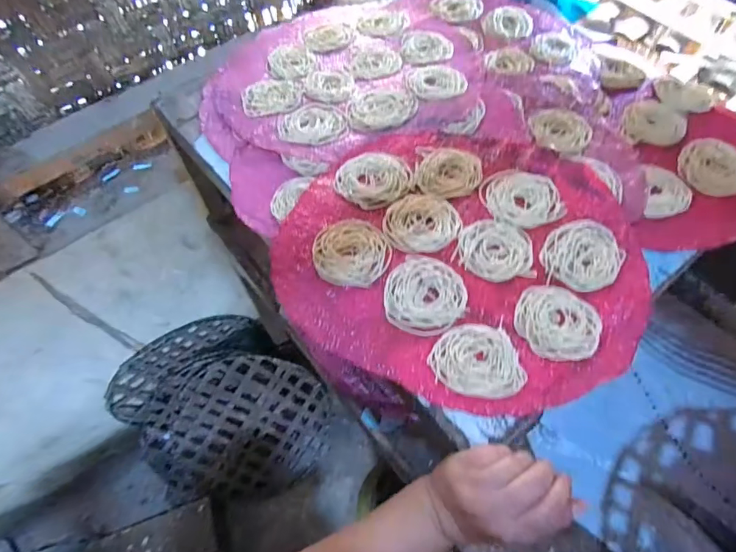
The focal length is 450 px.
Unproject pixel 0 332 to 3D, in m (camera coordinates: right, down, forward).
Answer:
(-0.642, 0.099, 0.788)

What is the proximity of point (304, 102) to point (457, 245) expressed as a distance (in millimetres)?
285

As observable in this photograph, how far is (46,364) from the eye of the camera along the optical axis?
3.035 feet

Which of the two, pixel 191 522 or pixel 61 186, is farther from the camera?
pixel 191 522

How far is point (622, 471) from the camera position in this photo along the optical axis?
567 millimetres

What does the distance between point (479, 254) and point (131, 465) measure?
130.3 cm

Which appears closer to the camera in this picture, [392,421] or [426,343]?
[426,343]

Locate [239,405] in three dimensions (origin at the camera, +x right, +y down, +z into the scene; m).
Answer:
(-0.351, 0.353, 1.229)

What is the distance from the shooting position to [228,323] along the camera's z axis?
1.199 metres

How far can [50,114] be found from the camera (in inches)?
29.80

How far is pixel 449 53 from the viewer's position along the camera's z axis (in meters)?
0.622

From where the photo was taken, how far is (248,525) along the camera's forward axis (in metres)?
1.209

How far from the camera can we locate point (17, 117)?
2.381ft

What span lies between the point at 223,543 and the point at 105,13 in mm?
1216

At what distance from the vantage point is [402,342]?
0.412 metres

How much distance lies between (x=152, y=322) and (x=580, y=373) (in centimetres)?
93.0

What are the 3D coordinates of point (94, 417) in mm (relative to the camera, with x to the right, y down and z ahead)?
(-676, 348, 1112)

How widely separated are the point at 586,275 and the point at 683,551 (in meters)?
0.364

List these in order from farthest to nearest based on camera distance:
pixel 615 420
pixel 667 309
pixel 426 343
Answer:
pixel 667 309 > pixel 615 420 > pixel 426 343

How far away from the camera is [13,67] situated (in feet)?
2.264

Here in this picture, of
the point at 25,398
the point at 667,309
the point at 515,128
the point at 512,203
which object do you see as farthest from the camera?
the point at 25,398

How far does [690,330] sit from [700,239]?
10.76 inches

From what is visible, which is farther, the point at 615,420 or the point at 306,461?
the point at 306,461
